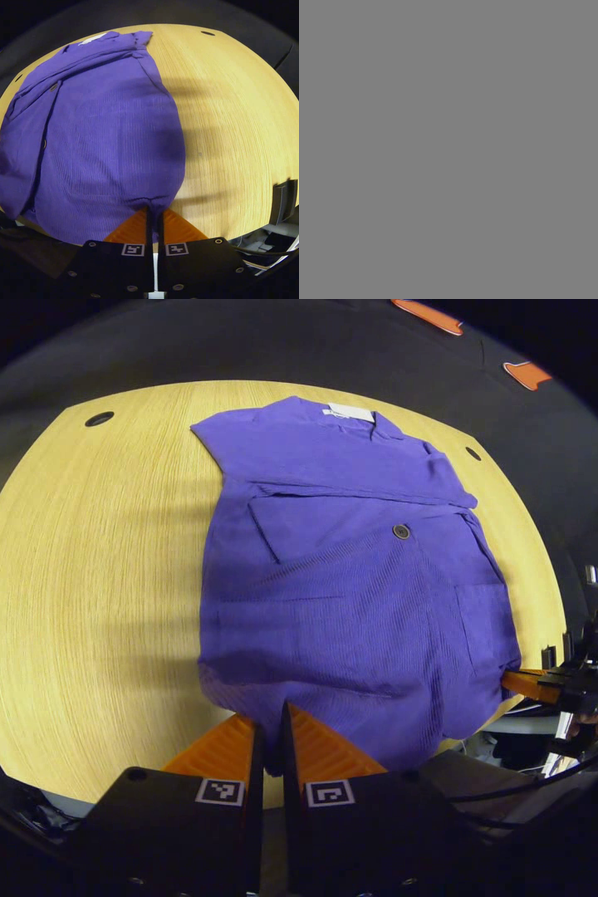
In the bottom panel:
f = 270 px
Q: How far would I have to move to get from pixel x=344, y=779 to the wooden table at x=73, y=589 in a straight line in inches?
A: 11.4 inches
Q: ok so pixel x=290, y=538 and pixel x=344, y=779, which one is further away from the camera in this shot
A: pixel x=290, y=538
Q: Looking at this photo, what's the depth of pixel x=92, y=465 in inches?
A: 9.6 inches
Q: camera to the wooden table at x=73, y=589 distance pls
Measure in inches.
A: 7.8 inches
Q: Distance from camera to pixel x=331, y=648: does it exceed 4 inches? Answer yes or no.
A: yes
